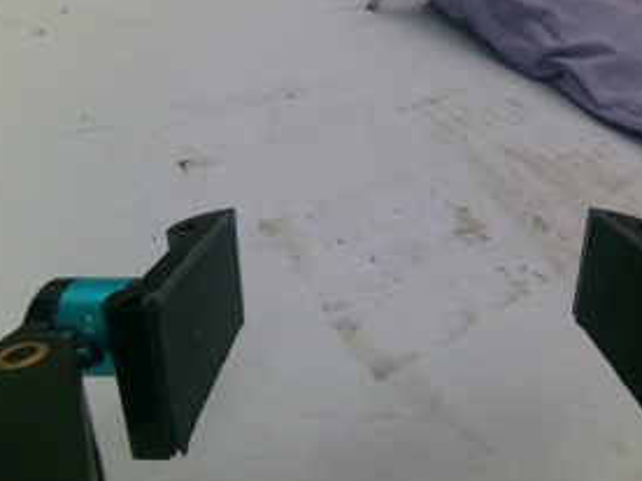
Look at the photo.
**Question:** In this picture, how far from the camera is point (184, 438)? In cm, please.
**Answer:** Roughly 7.9 centimeters from the viewpoint.

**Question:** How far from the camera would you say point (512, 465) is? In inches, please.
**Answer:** Approximately 4.9 inches.

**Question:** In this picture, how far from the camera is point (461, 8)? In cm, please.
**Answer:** The depth is 33.4 centimeters.

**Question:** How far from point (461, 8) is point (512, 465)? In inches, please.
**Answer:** Just about 12.0 inches.

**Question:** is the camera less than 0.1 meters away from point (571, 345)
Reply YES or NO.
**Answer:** NO

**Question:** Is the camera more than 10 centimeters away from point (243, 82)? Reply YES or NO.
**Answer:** YES

